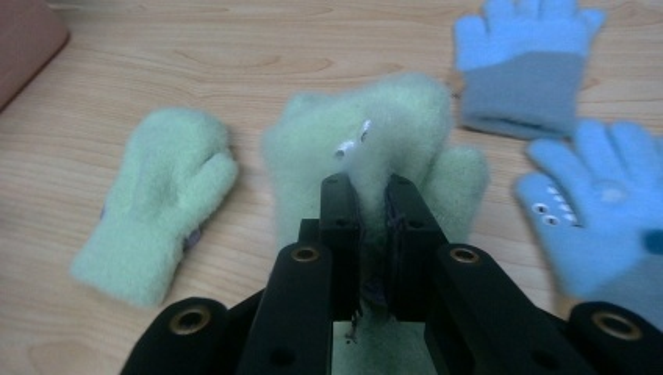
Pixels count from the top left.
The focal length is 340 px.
Of the two, the fuzzy pale-green fleece mitten @ column 376, row 139 and pixel column 225, row 261, the one nearest the camera is the fuzzy pale-green fleece mitten @ column 376, row 139.
The depth of pixel column 111, row 155 is 234 mm.
Given pixel column 39, row 239 and pixel column 347, row 288, the farther one from the lens is pixel column 39, row 239.
The depth of the blue gloves @ column 523, row 71 is 196 mm.
Along the camera's viewing axis, pixel column 208, row 147 is 190 mm out.
Pixel column 169, row 161 sits 186 mm from the camera.
Taking depth into account, the blue gloves @ column 523, row 71 and the fuzzy pale-green fleece mitten @ column 376, row 139 are 147 mm apart.
